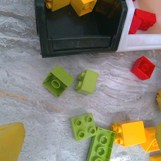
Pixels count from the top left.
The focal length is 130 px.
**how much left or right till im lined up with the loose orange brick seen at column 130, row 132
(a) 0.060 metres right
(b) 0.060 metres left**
(a)

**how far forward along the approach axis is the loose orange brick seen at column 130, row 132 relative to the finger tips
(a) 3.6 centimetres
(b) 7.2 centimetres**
(b)

